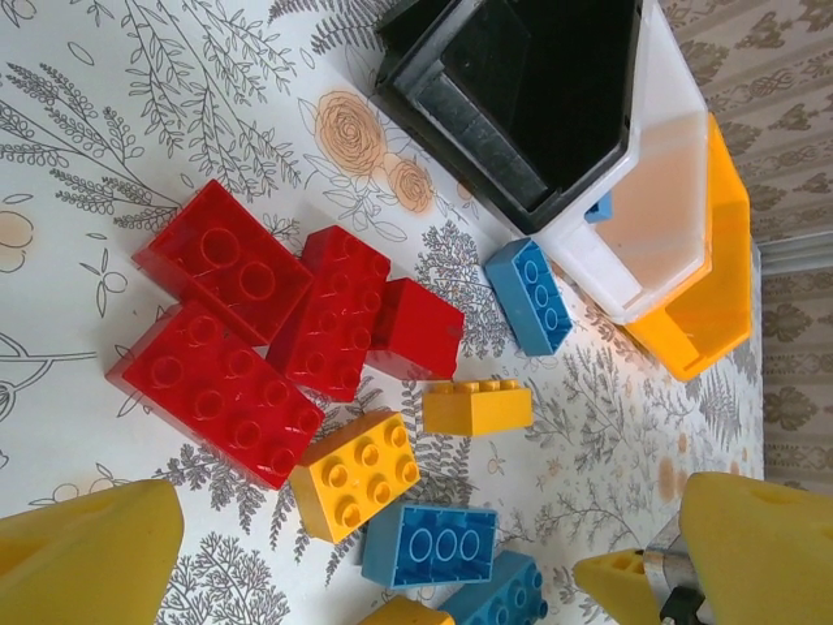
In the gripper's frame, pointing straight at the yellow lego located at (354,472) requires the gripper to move down.
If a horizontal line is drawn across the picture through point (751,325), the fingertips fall below it.
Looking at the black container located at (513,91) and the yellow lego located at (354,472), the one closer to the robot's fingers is the yellow lego.
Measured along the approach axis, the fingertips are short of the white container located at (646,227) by 291 mm.
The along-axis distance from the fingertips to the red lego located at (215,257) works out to 85 mm.
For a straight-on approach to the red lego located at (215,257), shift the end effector 68 mm left and 17 mm up.
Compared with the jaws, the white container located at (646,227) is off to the right.
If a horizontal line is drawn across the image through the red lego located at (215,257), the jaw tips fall below it.
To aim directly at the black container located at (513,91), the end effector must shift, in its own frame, up.
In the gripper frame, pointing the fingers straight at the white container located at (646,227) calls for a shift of 162 mm right and 33 mm down.
